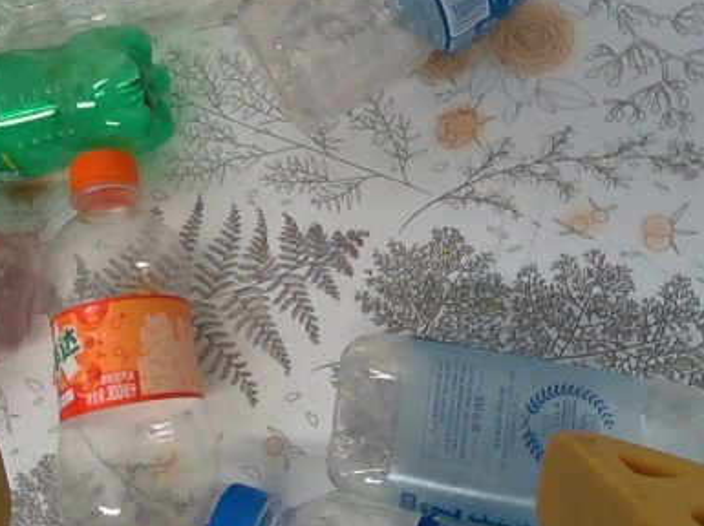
Q: Give me the depth of point (x=125, y=289). Use cm.
A: 28.6
Q: Work out how far point (x=119, y=274) is from the camera's viewpoint. Use cm.
A: 29.0
Q: What distance is point (x=534, y=402) from the camera at? Use cm.
A: 24.8
Q: How far does the camera sit from point (x=322, y=338)? Use cm.
A: 31.6
